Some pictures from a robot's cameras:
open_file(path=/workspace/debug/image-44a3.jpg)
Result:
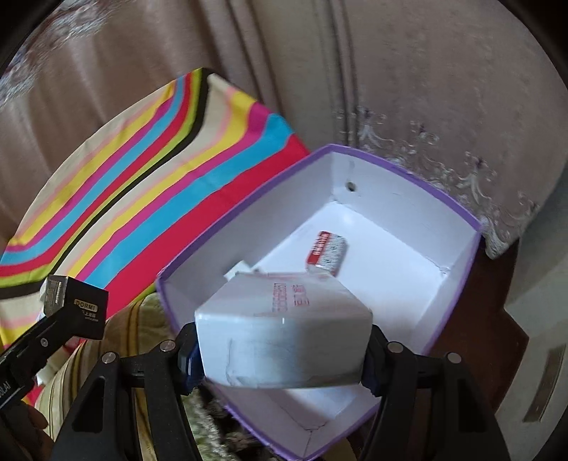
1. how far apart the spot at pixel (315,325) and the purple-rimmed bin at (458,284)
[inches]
7.4
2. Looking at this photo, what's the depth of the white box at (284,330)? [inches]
2.7
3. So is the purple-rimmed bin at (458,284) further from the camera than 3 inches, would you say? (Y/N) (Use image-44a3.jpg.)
Y.
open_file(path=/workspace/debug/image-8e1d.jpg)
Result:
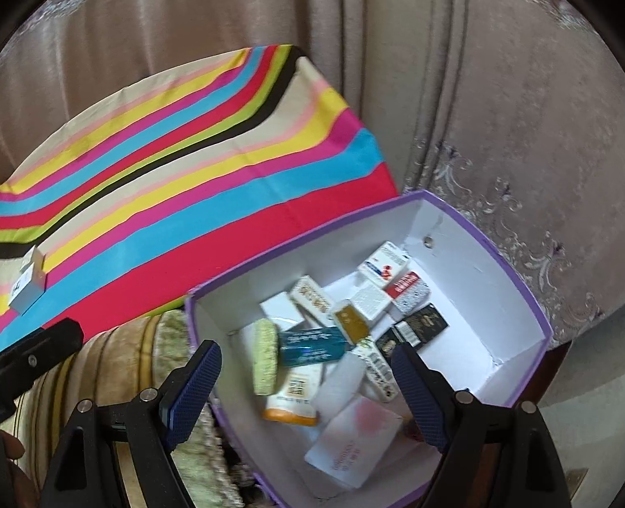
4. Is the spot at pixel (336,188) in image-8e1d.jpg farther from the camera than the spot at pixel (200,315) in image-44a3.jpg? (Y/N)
Y.
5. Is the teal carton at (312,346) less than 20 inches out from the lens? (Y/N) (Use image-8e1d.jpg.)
Y.
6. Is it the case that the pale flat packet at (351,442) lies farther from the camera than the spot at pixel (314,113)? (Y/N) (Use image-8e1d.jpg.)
N.
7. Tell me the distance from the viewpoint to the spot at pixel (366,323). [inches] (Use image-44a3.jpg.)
2.8
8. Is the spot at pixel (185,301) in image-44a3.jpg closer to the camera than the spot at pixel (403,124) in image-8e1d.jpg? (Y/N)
Y.
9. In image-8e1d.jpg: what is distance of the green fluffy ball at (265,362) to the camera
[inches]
9.0
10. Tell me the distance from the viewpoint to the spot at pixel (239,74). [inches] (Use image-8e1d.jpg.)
19.2
